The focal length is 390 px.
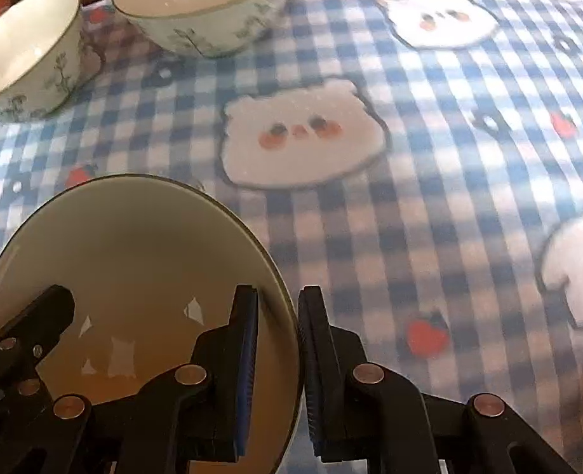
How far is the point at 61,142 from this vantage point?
0.814ft

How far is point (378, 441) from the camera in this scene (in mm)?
66

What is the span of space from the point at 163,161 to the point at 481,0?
0.300 meters

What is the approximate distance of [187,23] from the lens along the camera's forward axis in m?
0.189

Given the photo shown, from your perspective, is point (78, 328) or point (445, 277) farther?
point (445, 277)

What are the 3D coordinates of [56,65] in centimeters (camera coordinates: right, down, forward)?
(-15.2, -10.8, 20.2)

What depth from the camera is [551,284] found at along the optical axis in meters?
0.185

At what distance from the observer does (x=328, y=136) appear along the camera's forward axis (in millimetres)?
229

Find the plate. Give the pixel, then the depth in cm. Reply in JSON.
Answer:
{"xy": [132, 254], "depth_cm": 14.3}

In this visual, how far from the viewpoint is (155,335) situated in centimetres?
14.9

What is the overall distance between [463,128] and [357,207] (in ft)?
0.295

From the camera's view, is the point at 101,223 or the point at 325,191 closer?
the point at 101,223

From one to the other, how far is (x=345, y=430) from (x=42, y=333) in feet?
0.382

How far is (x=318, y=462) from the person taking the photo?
6.59 inches

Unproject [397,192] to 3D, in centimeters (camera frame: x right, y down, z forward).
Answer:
(5.9, -2.4, 21.3)

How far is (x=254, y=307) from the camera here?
108 millimetres

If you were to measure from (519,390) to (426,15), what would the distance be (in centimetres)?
27.5

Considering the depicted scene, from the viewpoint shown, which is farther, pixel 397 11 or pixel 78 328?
pixel 397 11
